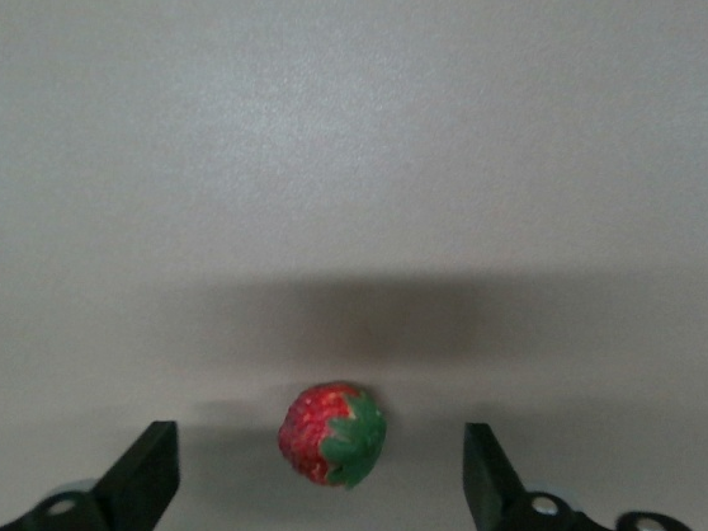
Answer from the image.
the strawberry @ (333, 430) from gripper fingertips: 14 millimetres
